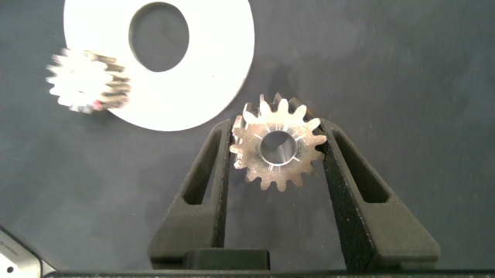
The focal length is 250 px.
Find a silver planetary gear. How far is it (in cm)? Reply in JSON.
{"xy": [277, 164], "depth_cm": 11.0}
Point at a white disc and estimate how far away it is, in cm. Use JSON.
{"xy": [181, 96], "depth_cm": 19.1}
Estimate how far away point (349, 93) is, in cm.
18.6
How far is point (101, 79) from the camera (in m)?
0.165
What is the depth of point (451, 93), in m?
0.181
